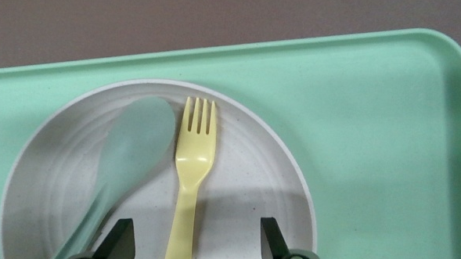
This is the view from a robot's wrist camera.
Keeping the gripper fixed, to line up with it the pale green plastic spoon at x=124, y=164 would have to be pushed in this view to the right.
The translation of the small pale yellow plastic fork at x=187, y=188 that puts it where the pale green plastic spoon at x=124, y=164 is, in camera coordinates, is 3.8 cm left, 1.7 cm up and 0.9 cm back.
